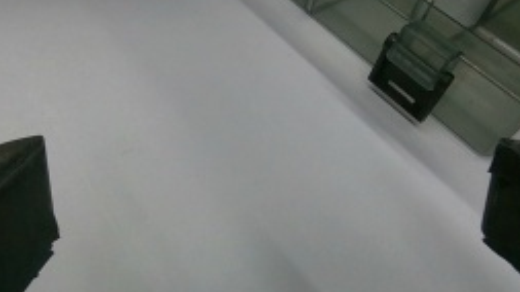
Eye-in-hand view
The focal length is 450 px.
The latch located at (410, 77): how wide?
1.0 inches
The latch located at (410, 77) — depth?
6.4 inches
